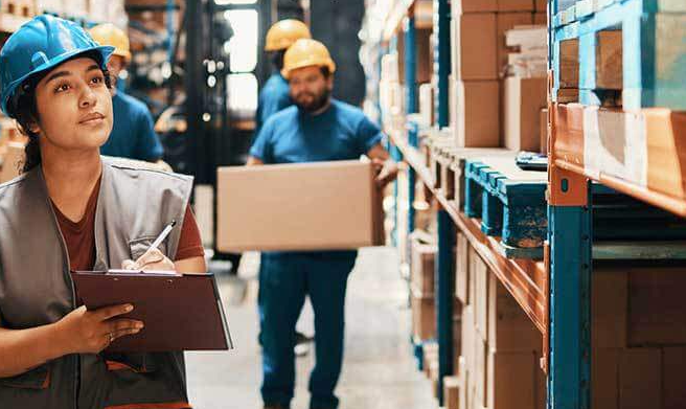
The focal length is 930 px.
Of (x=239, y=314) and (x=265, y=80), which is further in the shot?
(x=265, y=80)

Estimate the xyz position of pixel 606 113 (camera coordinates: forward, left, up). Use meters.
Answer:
(1.66, -0.47, 0.16)

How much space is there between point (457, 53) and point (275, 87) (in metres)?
3.35

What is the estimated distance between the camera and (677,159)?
130 cm

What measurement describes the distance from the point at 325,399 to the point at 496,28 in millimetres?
2386

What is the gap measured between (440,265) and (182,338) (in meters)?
3.04

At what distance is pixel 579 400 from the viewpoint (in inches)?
87.8

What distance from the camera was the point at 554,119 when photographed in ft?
7.05

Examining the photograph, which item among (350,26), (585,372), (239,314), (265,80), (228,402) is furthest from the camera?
(350,26)

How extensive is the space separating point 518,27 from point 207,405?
2.99 metres

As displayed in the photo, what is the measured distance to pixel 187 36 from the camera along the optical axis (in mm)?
9615

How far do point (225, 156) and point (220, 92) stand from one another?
27.2 inches

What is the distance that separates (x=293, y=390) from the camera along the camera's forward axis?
5.19 meters

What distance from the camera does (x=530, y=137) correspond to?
3416 millimetres

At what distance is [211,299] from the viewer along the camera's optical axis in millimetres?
2139

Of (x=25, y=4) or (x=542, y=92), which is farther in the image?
(x=25, y=4)

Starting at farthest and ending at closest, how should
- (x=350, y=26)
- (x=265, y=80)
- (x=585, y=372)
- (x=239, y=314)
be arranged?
(x=350, y=26) → (x=265, y=80) → (x=239, y=314) → (x=585, y=372)

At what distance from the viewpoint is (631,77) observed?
1.44 m

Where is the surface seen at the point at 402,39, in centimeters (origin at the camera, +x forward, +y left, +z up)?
(837, -53, 149)

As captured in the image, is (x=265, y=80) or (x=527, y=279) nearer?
(x=527, y=279)

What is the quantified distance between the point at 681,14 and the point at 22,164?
69.6 inches

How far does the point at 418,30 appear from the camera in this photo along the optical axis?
8.46m

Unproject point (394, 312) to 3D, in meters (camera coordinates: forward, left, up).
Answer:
(7.97, -0.44, -0.92)
